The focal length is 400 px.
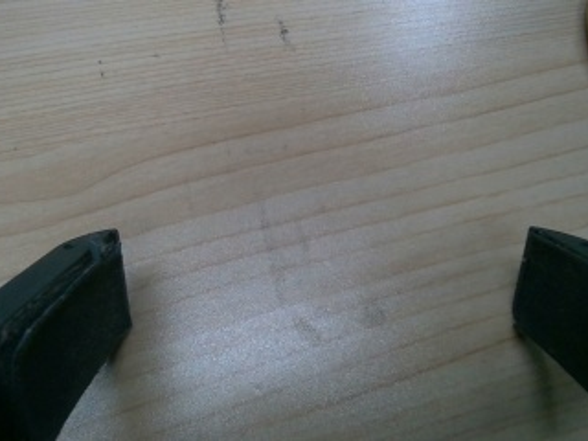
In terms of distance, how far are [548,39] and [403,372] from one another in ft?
0.46

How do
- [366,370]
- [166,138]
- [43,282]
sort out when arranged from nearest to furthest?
1. [43,282]
2. [366,370]
3. [166,138]

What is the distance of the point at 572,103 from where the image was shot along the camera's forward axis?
14.5 centimetres

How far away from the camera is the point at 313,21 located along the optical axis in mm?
156

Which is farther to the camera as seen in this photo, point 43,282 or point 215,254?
point 215,254

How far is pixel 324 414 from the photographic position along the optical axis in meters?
0.10

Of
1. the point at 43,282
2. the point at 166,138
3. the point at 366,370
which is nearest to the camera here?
the point at 43,282

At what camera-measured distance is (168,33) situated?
15.1 centimetres

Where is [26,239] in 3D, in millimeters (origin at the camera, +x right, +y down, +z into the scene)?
(-81, 6, 117)

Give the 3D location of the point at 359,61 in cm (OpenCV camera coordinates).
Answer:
(2.4, -5.9, 15.0)

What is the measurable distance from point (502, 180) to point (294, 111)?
7.2 centimetres

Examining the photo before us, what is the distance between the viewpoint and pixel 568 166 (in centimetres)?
13.4

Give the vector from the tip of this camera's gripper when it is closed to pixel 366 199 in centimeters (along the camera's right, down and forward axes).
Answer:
(1.8, -1.4, 1.3)

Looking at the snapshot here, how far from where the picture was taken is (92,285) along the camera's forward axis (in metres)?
0.08

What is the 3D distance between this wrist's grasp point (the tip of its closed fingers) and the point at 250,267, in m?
0.02

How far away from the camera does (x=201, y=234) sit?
12.1 centimetres

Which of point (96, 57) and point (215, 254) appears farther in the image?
point (96, 57)

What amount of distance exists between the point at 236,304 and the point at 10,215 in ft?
0.25

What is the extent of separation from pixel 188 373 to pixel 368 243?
6.3 centimetres

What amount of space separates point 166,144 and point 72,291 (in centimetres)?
7.3

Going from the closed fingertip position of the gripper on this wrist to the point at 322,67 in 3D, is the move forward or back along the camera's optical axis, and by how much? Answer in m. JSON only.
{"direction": "forward", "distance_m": 0.035}

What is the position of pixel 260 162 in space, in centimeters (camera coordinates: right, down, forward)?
(-1.1, -1.9, 13.1)

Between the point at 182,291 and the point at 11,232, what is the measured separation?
5.7 cm

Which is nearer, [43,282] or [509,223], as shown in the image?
[43,282]

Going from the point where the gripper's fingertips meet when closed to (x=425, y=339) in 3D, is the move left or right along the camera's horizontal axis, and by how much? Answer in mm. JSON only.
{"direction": "right", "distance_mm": 31}

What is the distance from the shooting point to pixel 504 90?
0.15m

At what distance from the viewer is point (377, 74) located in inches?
5.83
